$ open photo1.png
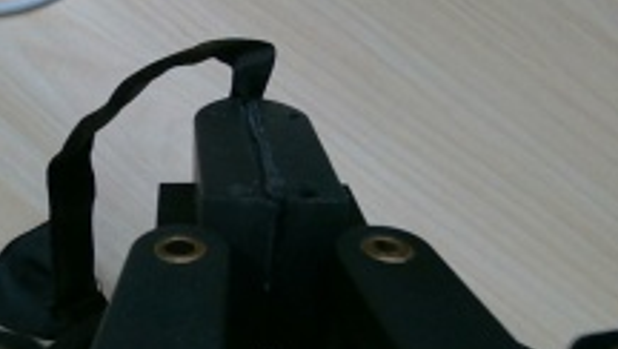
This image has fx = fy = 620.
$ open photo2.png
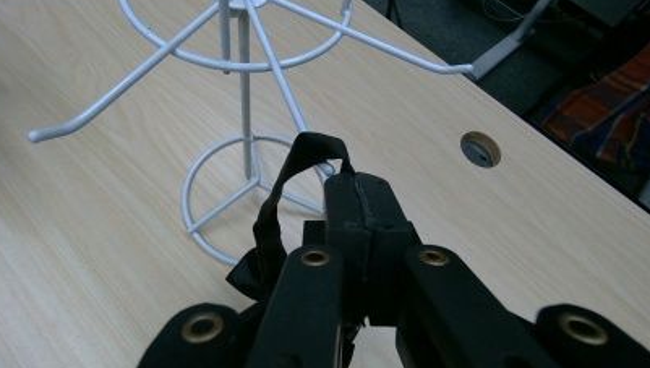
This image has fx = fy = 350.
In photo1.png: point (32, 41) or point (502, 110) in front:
point (32, 41)
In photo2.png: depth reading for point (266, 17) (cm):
44.4
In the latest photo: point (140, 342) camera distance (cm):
26.1
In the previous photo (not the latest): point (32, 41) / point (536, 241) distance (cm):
25.9
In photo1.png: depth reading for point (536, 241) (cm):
33.2
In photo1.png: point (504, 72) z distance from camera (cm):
36.1
